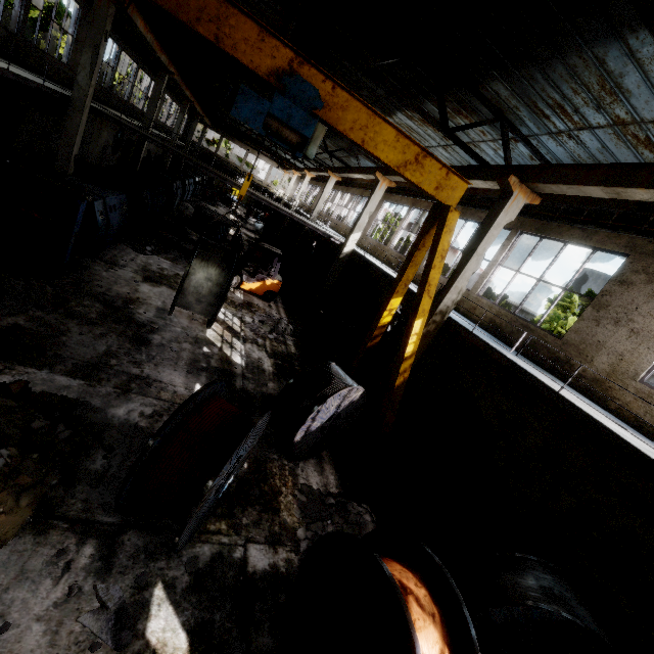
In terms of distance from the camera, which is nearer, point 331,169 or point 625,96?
point 625,96

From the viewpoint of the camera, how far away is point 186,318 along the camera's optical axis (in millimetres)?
10383

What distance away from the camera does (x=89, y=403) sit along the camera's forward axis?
5.81 metres

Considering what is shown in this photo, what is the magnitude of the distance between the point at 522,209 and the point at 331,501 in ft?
37.8

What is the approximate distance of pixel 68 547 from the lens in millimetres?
3934

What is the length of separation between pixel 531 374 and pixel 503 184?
4898 mm

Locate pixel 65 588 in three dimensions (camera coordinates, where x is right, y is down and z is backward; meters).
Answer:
(-2.88, 2.88, -3.61)

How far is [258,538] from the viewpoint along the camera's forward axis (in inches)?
205

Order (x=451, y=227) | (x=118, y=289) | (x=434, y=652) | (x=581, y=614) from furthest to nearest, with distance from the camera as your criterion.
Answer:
(x=118, y=289) > (x=451, y=227) > (x=581, y=614) > (x=434, y=652)

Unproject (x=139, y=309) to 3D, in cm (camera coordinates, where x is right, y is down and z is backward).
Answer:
(-543, -52, -947)

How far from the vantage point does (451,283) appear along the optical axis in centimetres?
910

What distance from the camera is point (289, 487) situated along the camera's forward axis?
21.0ft

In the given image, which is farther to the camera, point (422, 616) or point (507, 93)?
point (507, 93)

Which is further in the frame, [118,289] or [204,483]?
[118,289]

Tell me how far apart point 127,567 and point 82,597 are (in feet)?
1.60

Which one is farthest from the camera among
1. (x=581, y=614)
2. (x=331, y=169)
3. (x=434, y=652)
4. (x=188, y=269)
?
(x=331, y=169)

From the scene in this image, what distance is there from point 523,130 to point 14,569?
44.8 feet

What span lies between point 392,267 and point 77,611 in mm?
17284

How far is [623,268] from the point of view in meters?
8.32

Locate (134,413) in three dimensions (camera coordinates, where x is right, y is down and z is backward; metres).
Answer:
(-3.61, 1.62, -6.14)

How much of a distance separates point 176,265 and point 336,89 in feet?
34.0

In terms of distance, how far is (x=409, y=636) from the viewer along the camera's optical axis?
292cm

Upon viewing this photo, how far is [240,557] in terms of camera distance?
4805 millimetres
